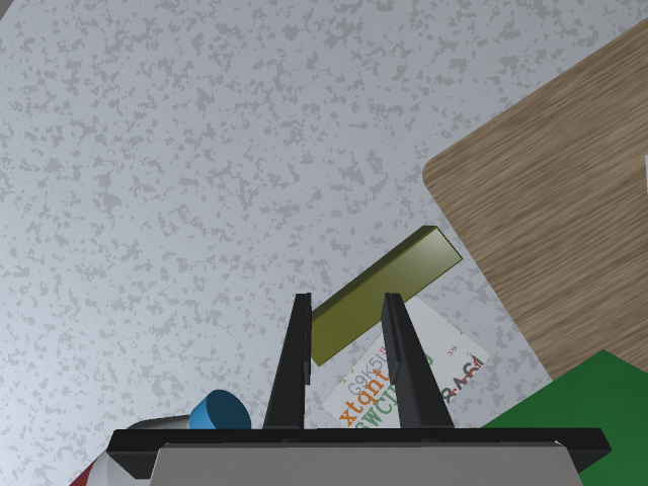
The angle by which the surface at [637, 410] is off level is 90 deg.
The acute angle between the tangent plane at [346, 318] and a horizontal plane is 0 deg.
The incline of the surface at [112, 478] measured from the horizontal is 46 deg.
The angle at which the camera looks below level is 82 deg.
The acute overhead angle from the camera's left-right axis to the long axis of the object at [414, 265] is 39 deg.
